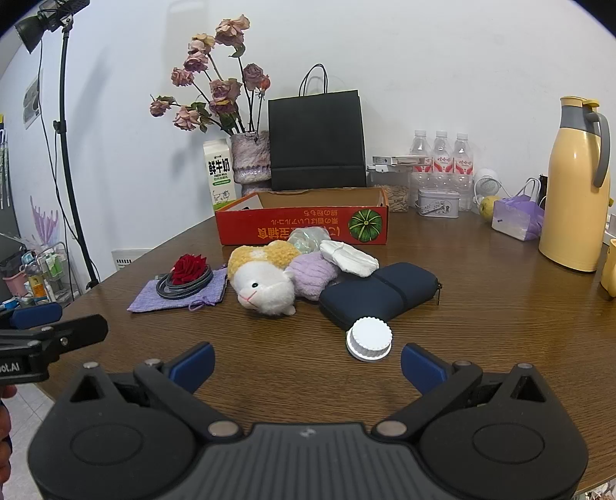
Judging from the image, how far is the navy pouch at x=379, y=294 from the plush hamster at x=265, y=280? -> About 4.6 inches
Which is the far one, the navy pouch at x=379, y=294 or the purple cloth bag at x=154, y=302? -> The purple cloth bag
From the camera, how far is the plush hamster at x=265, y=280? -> About 11.6 inches
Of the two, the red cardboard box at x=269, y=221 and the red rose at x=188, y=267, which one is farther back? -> The red cardboard box
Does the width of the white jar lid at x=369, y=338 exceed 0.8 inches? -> Yep
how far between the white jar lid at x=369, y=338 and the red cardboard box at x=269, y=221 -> About 13.3 inches
